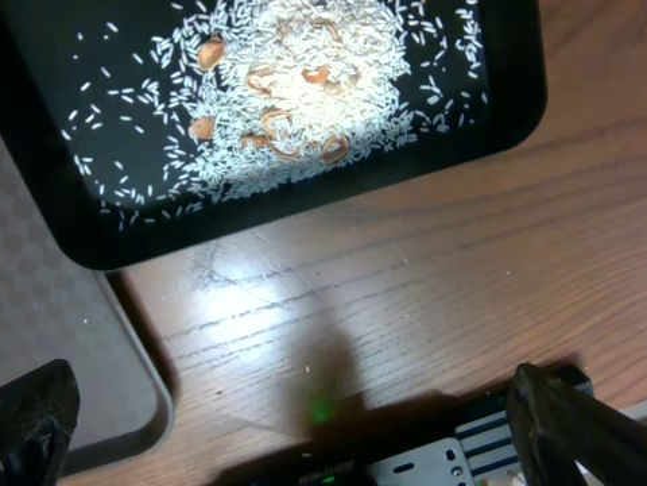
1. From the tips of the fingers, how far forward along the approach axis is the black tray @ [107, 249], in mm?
168 millimeters.
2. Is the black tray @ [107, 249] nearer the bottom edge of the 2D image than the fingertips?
No.
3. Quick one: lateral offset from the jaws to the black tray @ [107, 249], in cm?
11.1 centimeters left.
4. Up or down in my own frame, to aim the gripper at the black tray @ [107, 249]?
Down.
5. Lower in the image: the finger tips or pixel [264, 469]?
Pixel [264, 469].
